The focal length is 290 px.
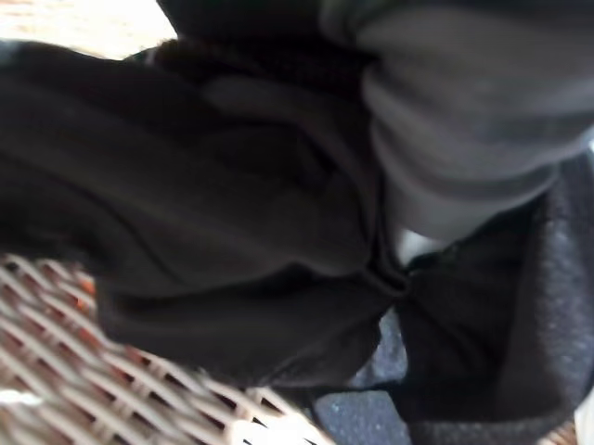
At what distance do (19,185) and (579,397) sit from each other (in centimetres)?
12.2

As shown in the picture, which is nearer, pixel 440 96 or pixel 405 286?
pixel 440 96

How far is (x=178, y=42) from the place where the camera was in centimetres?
8.5

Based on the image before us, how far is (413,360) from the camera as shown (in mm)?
82

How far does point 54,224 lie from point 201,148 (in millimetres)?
35

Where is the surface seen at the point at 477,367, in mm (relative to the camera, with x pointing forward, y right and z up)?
(69, 42, -31)

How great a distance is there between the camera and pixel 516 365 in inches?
2.46

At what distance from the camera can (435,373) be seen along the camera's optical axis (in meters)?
0.078

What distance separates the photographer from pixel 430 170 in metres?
0.063

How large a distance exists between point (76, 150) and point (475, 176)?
0.084 m

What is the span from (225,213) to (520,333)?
0.070 metres

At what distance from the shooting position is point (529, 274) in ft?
0.209

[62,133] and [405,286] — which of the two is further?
[405,286]

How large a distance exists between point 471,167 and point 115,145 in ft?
0.250

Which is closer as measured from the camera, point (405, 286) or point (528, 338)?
point (528, 338)

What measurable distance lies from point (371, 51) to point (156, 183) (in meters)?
0.050

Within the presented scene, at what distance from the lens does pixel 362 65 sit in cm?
6.8

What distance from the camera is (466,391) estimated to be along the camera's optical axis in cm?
6.9

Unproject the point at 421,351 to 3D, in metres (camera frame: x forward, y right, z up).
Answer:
(0.082, 0.034, -0.032)

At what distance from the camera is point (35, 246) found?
0.217ft

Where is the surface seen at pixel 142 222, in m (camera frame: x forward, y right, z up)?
(0.067, -0.037, 0.003)
